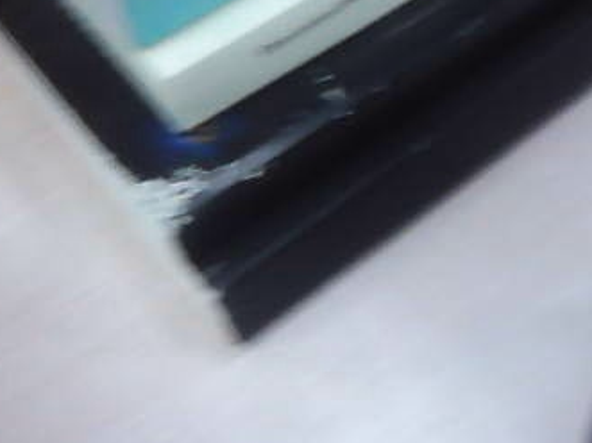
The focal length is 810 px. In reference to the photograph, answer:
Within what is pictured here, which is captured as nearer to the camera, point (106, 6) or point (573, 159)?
point (106, 6)

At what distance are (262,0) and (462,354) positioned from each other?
4.41 inches

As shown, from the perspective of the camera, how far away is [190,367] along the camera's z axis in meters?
0.240

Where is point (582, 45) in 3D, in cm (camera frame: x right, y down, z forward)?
(9.4, -5.8, 25.8)

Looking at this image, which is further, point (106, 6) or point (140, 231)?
point (140, 231)

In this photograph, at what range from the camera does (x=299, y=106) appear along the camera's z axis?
22.3 cm

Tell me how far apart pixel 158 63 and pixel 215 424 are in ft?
0.322

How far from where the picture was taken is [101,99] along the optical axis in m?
0.235

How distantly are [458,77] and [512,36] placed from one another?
2.4 cm

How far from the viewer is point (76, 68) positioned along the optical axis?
24.3 centimetres

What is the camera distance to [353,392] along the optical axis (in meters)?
0.227

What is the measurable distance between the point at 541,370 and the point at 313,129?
91 millimetres

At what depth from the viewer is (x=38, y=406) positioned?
24.1cm

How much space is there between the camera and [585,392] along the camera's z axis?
0.216 m

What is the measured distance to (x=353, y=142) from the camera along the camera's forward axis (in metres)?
0.229

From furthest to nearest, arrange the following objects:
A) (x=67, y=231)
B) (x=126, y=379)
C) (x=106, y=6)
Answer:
(x=67, y=231)
(x=126, y=379)
(x=106, y=6)

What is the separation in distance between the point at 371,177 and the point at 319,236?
0.074ft

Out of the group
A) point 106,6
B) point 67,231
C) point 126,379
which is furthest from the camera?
point 67,231

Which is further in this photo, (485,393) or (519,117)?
(519,117)

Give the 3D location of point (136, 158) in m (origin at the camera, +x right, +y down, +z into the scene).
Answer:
(-0.042, -0.017, 0.221)

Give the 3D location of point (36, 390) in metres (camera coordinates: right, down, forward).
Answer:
(-0.072, 0.047, 0.244)

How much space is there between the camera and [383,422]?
22.1cm

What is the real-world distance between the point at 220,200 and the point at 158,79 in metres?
0.035
